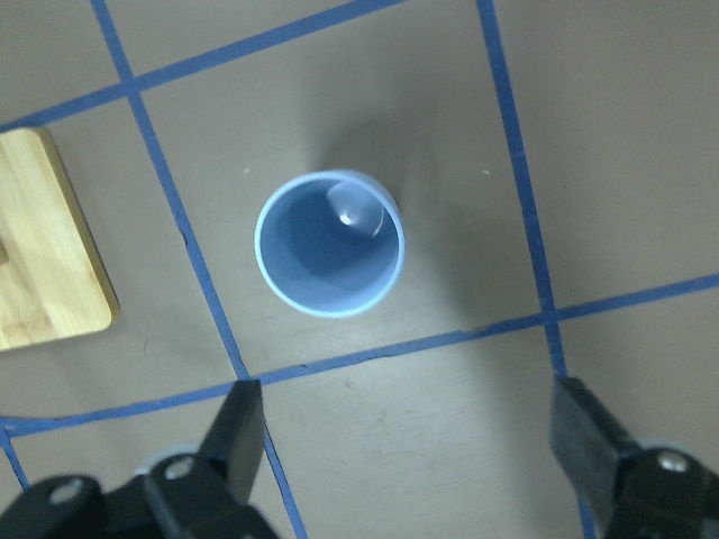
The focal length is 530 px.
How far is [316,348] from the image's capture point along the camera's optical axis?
1.317ft

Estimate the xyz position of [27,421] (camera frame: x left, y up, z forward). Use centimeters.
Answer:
(29.0, -13.1, 44.4)

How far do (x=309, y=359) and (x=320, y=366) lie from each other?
1.0cm

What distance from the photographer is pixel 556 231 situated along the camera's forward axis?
35.9 centimetres

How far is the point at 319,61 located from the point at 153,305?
0.720 feet

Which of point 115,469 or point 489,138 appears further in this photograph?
point 115,469

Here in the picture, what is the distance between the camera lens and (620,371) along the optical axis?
0.385 metres

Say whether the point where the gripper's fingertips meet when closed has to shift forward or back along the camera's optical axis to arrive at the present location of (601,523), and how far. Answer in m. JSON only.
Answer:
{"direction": "back", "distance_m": 0.041}

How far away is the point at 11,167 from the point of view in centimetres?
36.8

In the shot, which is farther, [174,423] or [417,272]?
[174,423]

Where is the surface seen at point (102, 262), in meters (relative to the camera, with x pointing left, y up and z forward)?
(0.200, 0.004, 0.395)

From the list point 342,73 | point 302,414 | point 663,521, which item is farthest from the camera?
point 302,414

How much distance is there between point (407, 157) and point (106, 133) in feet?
0.690

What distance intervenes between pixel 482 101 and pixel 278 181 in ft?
0.482

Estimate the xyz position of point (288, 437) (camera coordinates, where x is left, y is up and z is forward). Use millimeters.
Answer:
(66, -138, 427)

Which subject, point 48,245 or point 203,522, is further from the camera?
point 48,245

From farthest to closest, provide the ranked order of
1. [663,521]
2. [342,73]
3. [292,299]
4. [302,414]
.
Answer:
[302,414]
[342,73]
[292,299]
[663,521]

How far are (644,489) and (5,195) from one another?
1.404ft

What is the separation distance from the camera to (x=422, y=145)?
1.149ft

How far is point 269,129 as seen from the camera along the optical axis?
35.6 cm

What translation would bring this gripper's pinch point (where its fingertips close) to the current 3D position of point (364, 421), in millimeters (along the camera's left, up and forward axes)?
(15, -83, 257)

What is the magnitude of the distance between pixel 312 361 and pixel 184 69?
0.741 ft

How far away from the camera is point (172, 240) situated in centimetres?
38.5

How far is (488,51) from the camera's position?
0.329 metres

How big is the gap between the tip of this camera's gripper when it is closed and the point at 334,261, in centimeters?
19.6

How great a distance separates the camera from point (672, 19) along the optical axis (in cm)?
31.5

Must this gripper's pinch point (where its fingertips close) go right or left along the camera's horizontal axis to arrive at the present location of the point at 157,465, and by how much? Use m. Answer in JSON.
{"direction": "left", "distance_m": 0.052}
